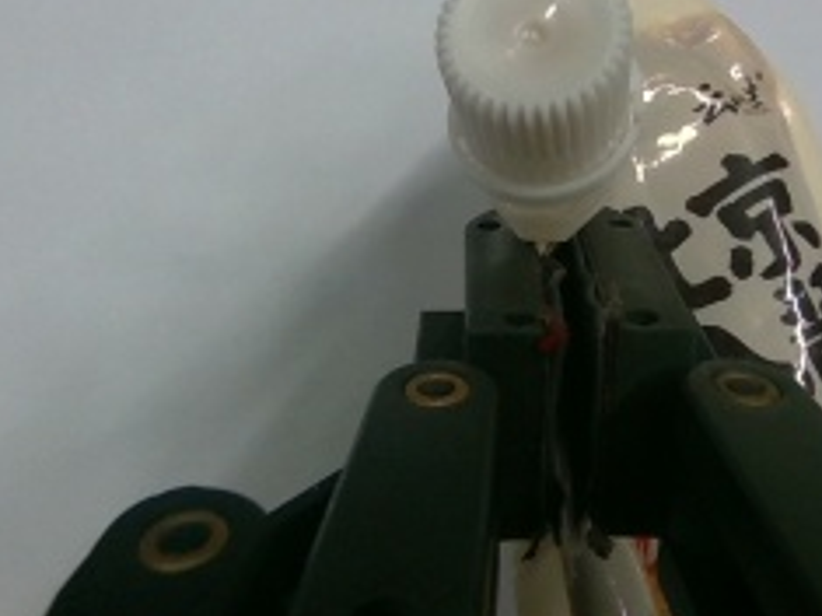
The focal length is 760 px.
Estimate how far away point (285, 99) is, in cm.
17.1
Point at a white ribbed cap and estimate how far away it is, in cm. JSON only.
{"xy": [533, 19], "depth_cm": 8.5}
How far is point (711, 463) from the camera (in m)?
0.065
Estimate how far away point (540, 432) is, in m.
0.080
